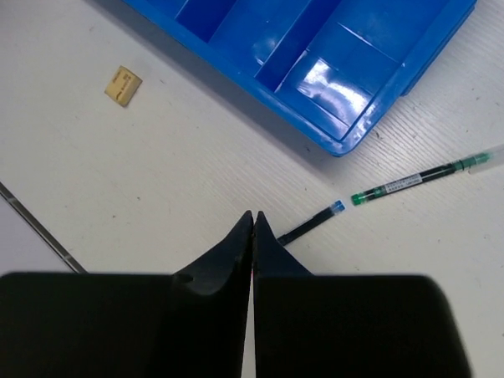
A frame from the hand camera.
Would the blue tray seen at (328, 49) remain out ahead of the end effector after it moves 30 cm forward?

no

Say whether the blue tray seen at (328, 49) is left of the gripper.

no

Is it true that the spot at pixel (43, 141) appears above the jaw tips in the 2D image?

yes

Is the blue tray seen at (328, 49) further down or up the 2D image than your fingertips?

up

